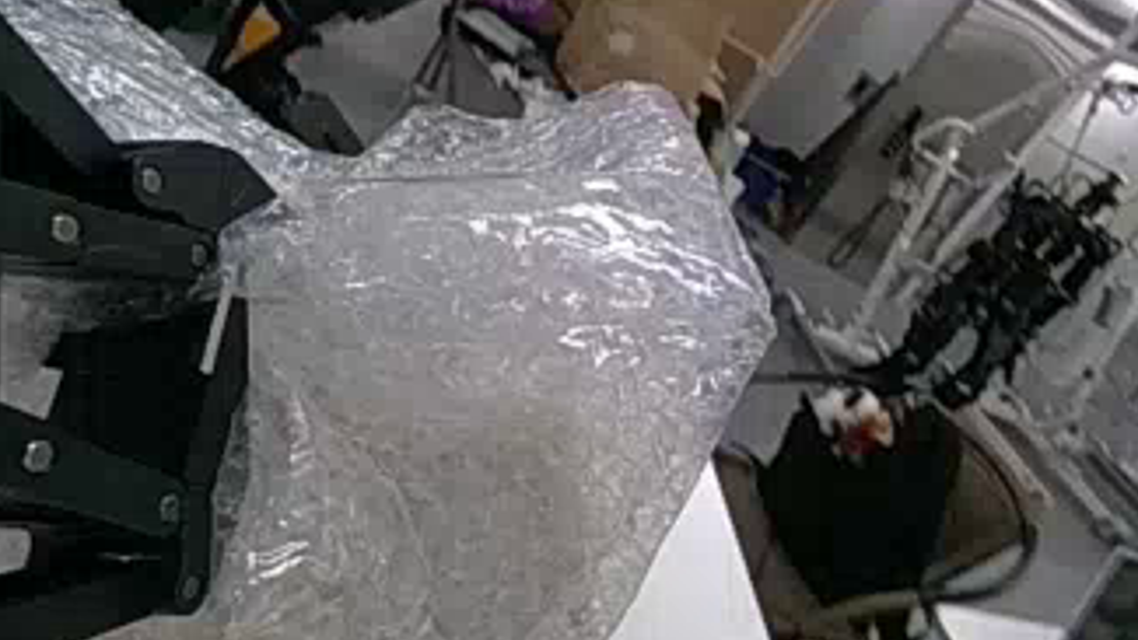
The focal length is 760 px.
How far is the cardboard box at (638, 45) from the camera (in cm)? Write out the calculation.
Real span ≈ 36.8 cm
Edges: (576, 14), (705, 78)
Span in pixels = sqrt((705 - 576)^2 + (78 - 14)^2) = 144 px
Depth = focal length * real span / span in pixels = 760 * 36.8 / 144 = 194.2 cm
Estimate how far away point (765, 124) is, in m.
5.673
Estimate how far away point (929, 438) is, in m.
1.288
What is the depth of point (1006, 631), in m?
1.077
